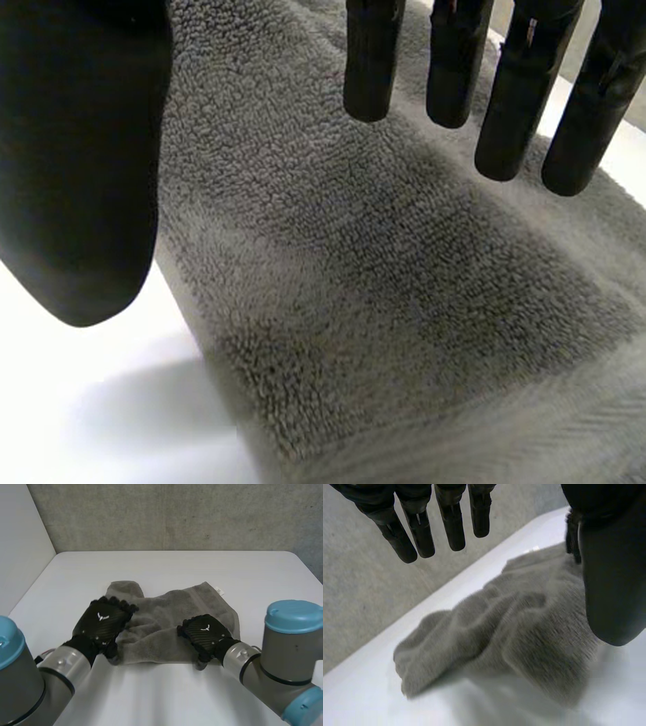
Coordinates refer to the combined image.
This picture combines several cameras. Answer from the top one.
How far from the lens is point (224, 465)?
0.142 metres

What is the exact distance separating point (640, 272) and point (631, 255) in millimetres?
17

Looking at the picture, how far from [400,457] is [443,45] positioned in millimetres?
115

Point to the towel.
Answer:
[452,314]

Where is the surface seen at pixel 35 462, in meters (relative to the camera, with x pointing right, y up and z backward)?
(-0.069, -0.053, -0.134)

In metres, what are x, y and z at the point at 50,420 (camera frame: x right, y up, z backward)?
(-0.069, -0.046, -0.141)

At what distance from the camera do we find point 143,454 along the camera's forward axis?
0.459ft

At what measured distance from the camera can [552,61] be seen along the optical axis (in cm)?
12.2

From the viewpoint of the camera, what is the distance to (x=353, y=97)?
158 mm

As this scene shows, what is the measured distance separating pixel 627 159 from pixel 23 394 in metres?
0.541

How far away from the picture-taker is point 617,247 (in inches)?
11.67

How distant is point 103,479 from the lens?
0.134m

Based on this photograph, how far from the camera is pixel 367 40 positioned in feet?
0.478

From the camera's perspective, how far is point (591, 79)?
4.40 inches
